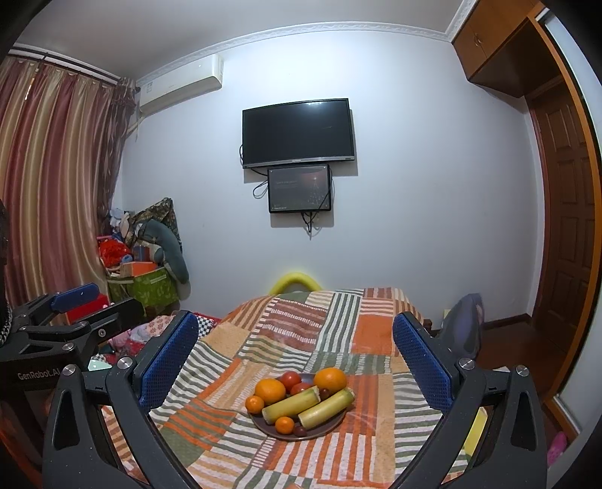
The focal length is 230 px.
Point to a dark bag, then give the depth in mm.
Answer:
(462, 323), 1144 mm

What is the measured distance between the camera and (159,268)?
60.38 inches

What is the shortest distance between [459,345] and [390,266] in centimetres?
73.3

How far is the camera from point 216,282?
5.535ft

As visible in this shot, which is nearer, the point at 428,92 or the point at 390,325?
the point at 390,325

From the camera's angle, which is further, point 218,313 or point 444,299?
point 218,313

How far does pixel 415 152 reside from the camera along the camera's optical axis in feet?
4.23

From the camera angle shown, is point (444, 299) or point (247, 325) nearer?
point (247, 325)

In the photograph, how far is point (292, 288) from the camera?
1.55 metres

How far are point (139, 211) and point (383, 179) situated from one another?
195.9 centimetres

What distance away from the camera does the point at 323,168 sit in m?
1.35

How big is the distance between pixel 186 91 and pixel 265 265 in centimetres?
156.6

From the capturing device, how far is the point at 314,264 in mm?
1532

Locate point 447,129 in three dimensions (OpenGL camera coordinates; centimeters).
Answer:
(107.1, 84.2, -120.7)

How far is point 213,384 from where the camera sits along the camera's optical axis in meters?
0.46

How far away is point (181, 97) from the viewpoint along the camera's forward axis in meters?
1.49

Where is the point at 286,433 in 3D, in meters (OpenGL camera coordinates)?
(-0.012, -0.318, -0.312)

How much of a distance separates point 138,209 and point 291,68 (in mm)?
1727
